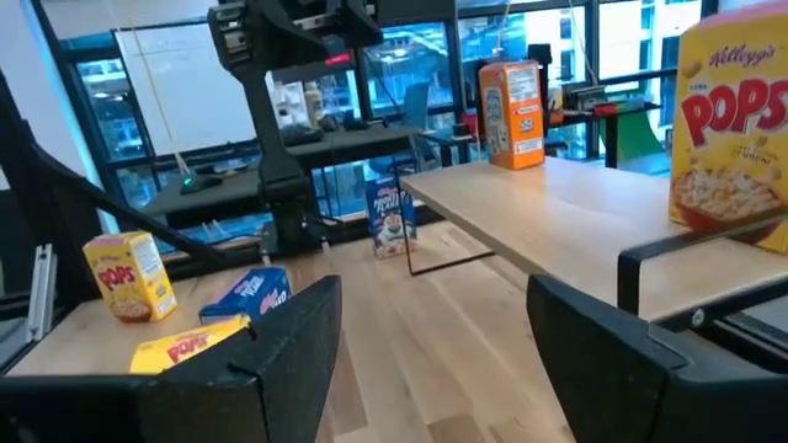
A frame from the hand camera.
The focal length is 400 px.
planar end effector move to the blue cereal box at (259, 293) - left: 12.6cm and down: 11.1cm
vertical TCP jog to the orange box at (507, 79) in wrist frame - up: 4.8cm
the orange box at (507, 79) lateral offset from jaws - right: 10.7cm
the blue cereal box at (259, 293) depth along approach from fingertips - 18.3cm
